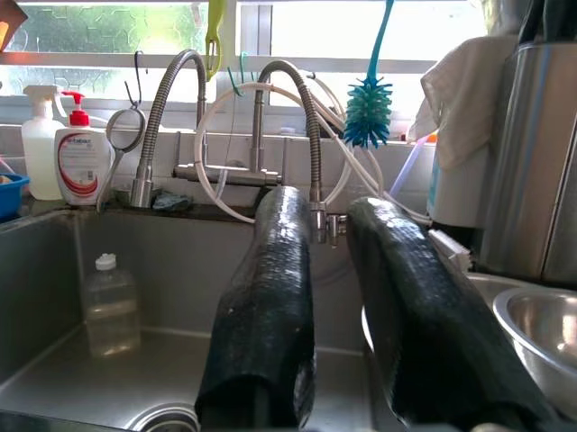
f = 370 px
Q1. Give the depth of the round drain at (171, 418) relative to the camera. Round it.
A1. ~48 cm

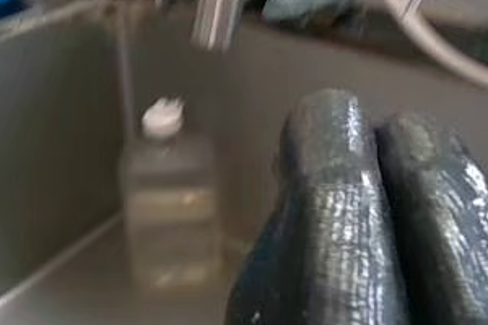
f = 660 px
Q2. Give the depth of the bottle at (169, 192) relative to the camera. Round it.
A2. ~52 cm

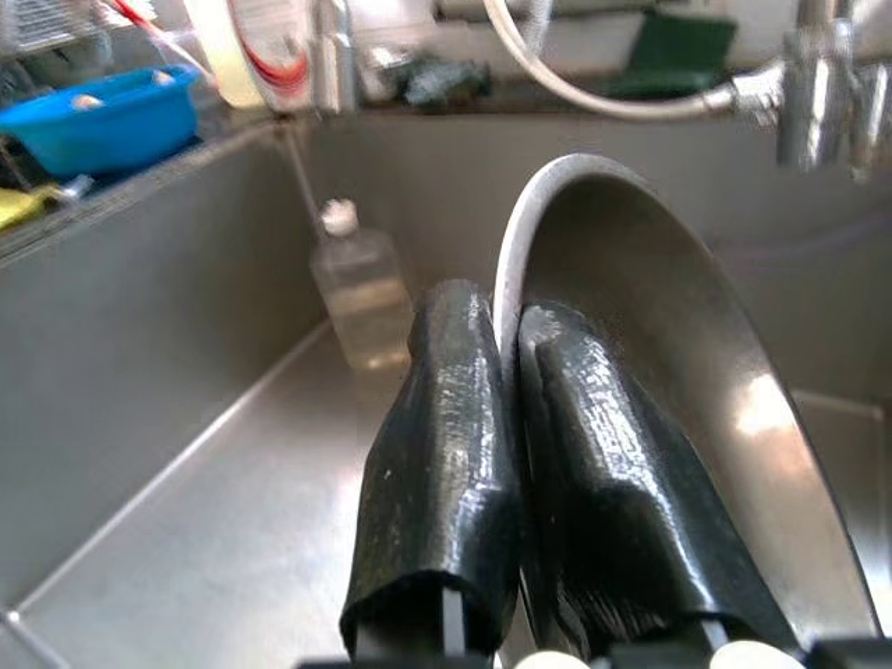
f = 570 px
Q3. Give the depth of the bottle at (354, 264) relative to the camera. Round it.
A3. ~49 cm

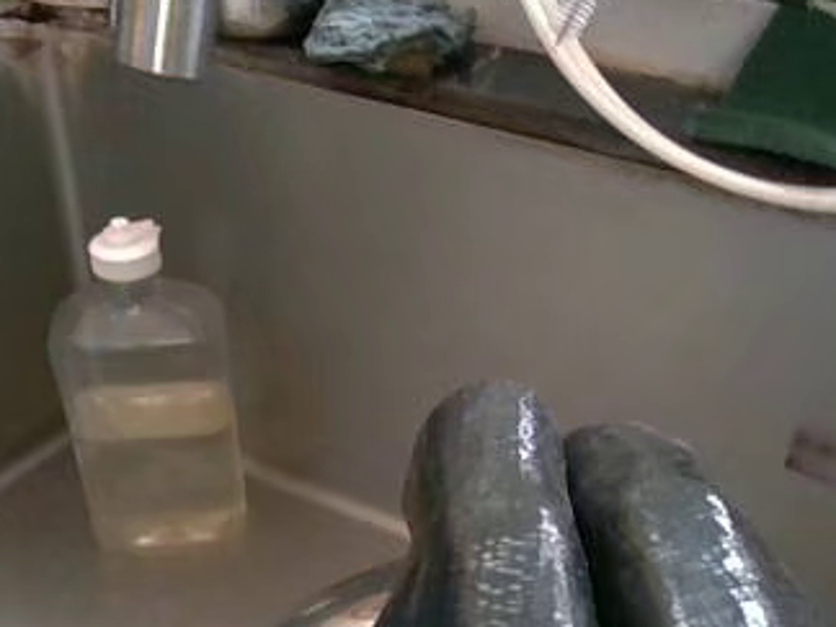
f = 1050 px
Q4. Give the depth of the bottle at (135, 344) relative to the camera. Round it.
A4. ~45 cm

